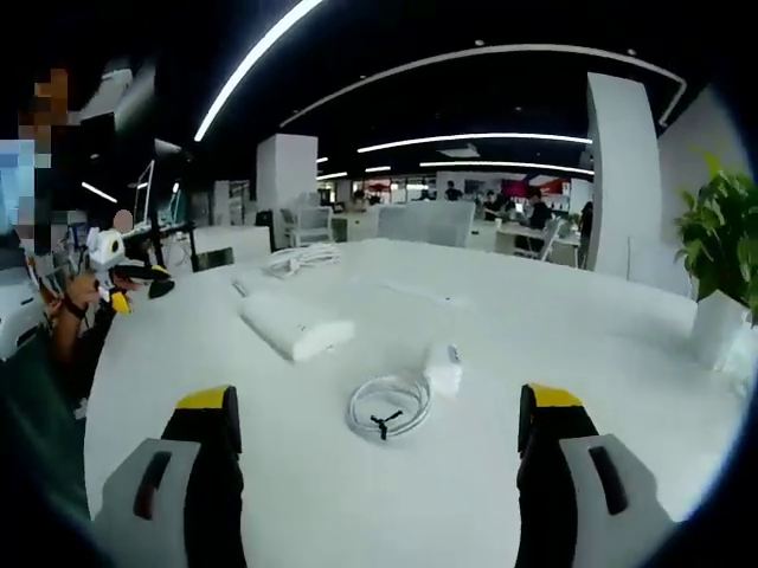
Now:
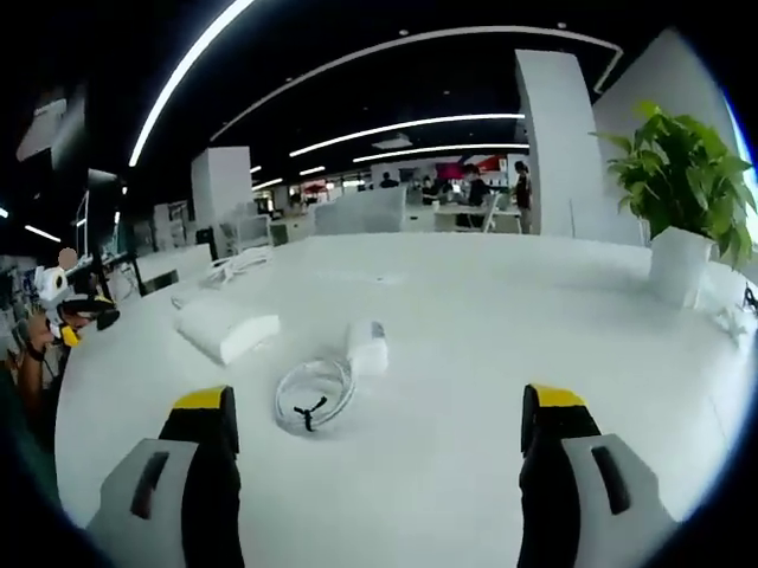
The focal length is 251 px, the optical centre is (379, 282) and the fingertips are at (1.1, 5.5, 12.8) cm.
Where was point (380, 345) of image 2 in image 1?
[456, 369]
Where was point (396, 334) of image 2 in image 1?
[468, 360]
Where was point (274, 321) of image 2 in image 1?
[348, 328]
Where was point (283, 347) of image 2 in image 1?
[355, 354]
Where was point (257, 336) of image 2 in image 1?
[330, 340]
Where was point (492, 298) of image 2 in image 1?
[551, 337]
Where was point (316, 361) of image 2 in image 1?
[393, 375]
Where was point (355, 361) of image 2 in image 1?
[432, 381]
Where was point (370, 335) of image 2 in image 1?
[447, 358]
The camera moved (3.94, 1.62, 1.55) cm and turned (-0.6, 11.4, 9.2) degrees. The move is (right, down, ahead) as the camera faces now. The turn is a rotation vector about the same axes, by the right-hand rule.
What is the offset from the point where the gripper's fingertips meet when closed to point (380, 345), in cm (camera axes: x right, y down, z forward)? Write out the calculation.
Match in image 1: (456, 369)
Lens distortion: too large to triangulate
Estimated depth ≈ 20.0 cm
Right of the camera = (x - centre x) · depth / focal length = (380 - 379) · 20.0 / 251 = 0.1 cm
Down from the camera = (y - centre y) · depth / focal length = (345 - 282) · 20.0 / 251 = 5.0 cm
Offset = (right, down, depth) - fingertips = (0.1, 5.0, 20.0) - (1.1, 5.5, 12.8) = (-1.0, -0.5, 7.2) cm
Between the fingers? no
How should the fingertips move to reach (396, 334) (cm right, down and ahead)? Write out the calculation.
Match in image 1: (468, 360)
Lens distortion: too large to triangulate
Estimated depth ≈ 27.3 cm
Right of the camera = (x - centre x) · depth / focal length = (396 - 379) · 27.3 / 251 = 1.8 cm
Down from the camera = (y - centre y) · depth / focal length = (334 - 282) · 27.3 / 251 = 5.7 cm
Offset = (right, down, depth) - fingertips = (1.8, 5.7, 27.3) - (1.1, 5.5, 12.8) = (0.7, 0.2, 14.5) cm
Between the fingers? no
